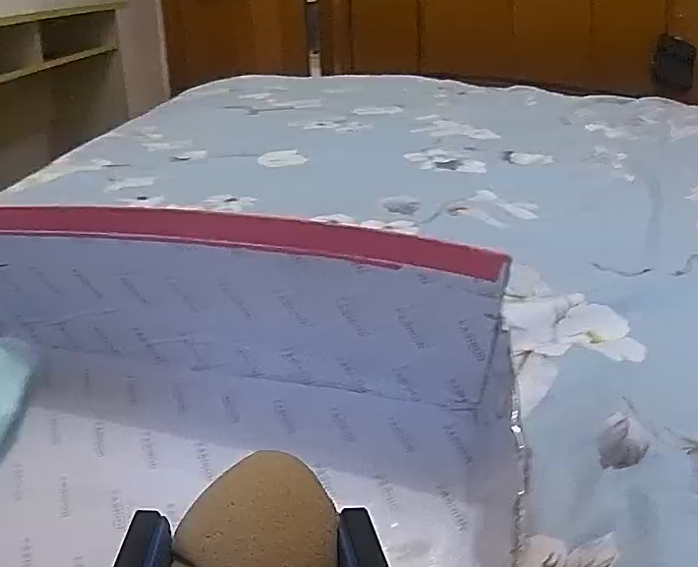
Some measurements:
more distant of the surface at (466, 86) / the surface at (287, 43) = the surface at (287, 43)
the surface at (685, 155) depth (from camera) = 33.1 in
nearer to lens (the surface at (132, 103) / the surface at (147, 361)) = the surface at (147, 361)
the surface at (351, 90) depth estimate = 44.0 in
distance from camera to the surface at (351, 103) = 39.2 in
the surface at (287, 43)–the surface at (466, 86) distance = 83.9 in
